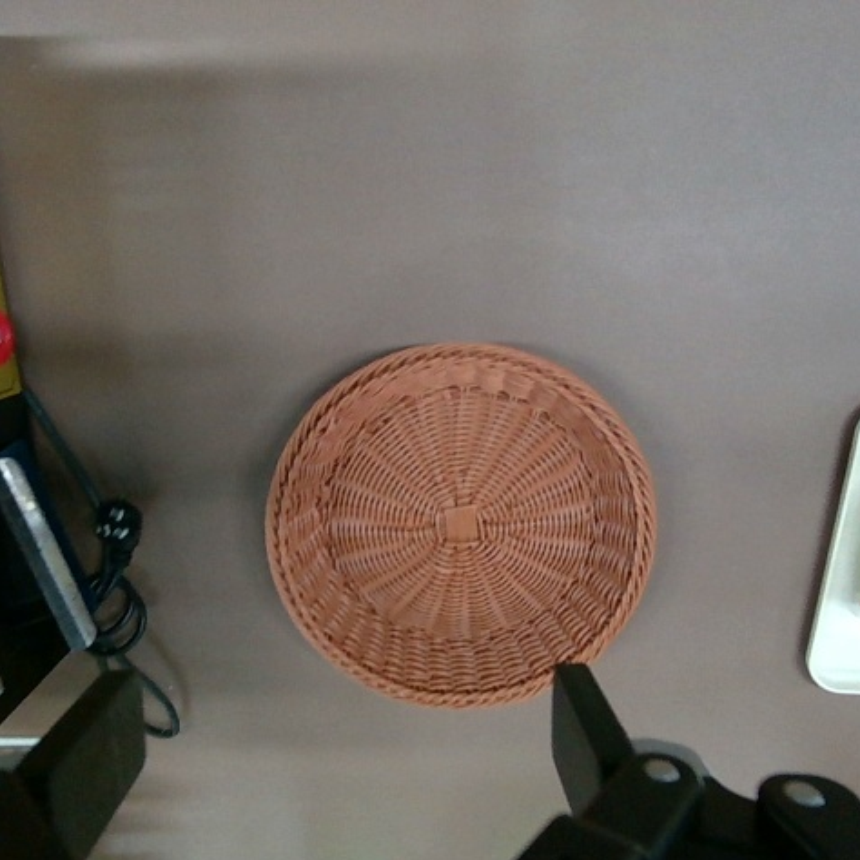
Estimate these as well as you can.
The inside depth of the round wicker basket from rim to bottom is 42 mm.
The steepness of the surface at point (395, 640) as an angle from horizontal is 46 deg.
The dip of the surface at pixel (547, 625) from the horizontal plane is 39 deg.
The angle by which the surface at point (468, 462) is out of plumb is 90 deg.
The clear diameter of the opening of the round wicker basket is 277 mm.
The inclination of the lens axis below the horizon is 76 deg.
